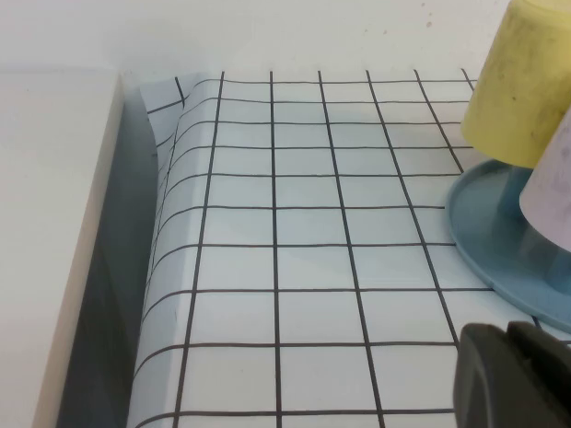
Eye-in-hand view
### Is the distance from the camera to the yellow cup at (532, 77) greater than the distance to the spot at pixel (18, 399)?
yes

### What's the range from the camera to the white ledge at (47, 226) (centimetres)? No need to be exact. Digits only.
38

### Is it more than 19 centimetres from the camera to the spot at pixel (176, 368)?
yes

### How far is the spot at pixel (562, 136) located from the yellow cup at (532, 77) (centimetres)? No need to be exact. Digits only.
4

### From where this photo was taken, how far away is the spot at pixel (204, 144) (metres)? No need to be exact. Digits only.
0.47

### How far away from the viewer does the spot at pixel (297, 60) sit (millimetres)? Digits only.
571

